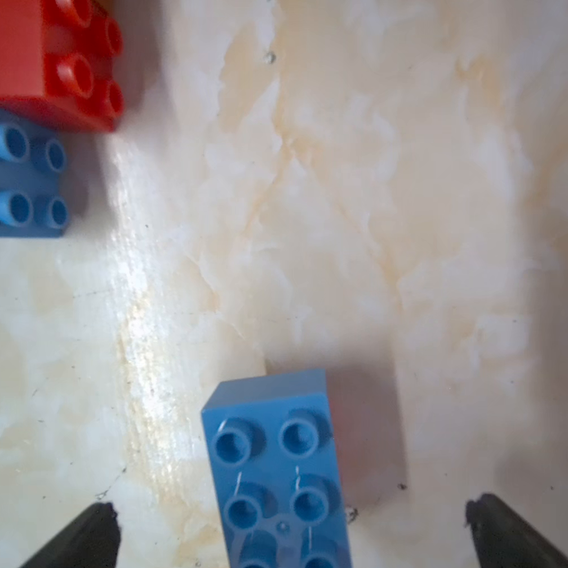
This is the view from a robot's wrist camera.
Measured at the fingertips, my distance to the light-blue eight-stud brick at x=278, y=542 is 0.7 cm.
